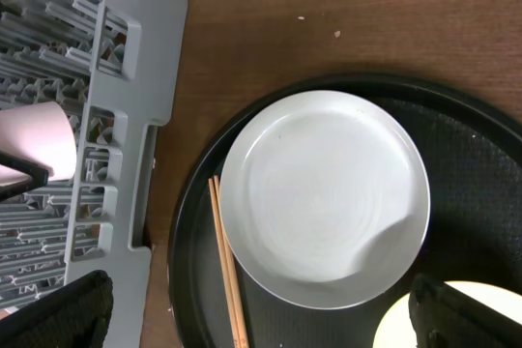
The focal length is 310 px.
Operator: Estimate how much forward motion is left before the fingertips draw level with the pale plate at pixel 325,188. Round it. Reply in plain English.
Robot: The pale plate at pixel 325,188 lies ahead of the gripper tips, along the gripper axis, by 18 centimetres.
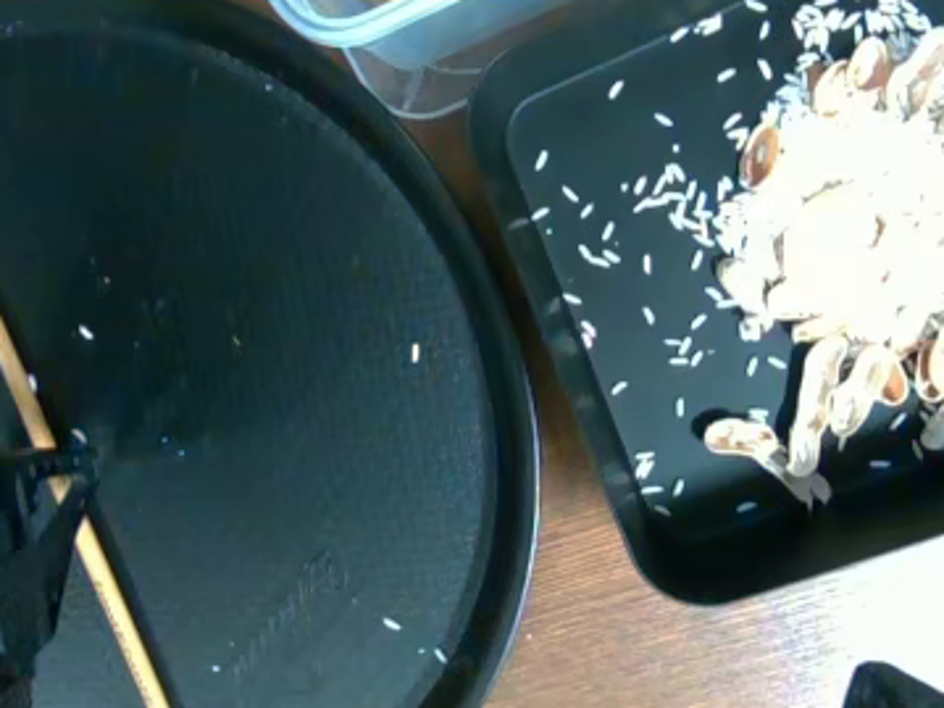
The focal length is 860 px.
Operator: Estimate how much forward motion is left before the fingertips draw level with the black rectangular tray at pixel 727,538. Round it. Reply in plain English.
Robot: The black rectangular tray lies ahead of the gripper tips, along the gripper axis, by 18 centimetres.
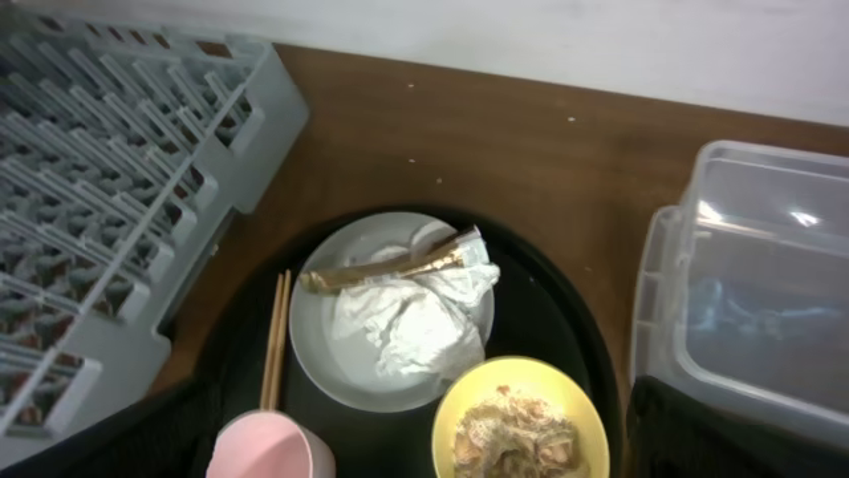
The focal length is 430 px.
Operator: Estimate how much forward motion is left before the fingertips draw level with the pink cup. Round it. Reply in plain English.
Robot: The pink cup lies ahead of the gripper tips, along the gripper axis, by 15 centimetres.
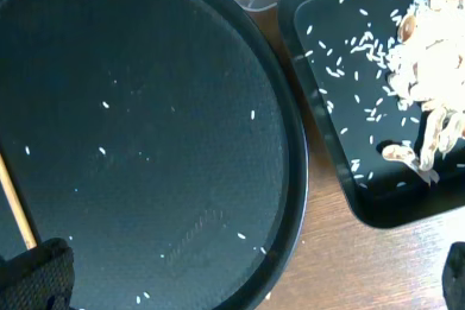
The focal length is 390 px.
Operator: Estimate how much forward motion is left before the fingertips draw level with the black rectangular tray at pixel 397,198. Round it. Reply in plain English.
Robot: The black rectangular tray lies ahead of the gripper tips, along the gripper axis, by 18 centimetres.
